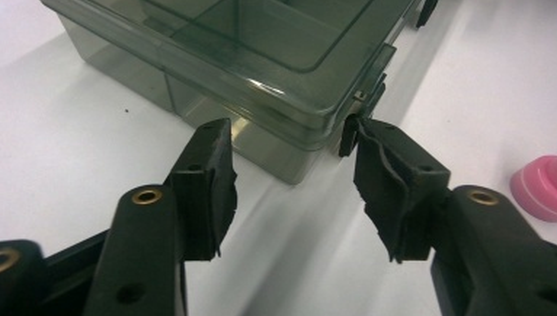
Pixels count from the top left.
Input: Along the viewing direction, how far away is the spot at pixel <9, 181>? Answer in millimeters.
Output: 120 mm
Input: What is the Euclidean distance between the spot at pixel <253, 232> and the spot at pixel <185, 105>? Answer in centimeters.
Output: 6 cm
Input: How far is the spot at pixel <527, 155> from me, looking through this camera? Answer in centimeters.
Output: 16 cm
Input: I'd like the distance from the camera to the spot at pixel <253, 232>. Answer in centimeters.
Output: 12 cm
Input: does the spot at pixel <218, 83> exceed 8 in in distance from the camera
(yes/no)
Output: No
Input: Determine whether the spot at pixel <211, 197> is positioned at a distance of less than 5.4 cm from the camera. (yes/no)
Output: No
